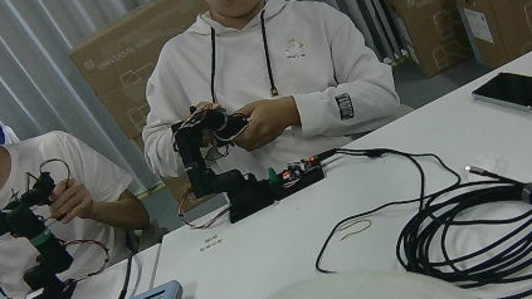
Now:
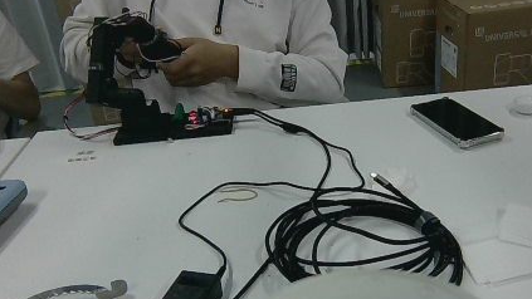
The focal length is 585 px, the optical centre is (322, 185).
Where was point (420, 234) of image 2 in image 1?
[530, 205]
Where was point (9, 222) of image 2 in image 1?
out of view
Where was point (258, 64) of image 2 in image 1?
[315, 104]
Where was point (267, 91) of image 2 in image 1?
[330, 125]
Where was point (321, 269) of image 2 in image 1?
[456, 266]
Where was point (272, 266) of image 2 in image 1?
hidden
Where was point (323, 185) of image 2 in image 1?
[425, 193]
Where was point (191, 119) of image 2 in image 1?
[286, 178]
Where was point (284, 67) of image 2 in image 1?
[338, 98]
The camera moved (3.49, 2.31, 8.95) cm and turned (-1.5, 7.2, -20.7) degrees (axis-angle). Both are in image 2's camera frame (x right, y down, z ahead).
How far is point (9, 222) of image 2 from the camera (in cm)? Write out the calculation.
Match in image 1: out of view, so can't triangulate
Depth by eye ≈ 79.2 cm
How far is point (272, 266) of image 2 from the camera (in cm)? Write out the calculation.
Match in image 1: hidden, so can't triangulate
Depth by eye ≈ 67.2 cm
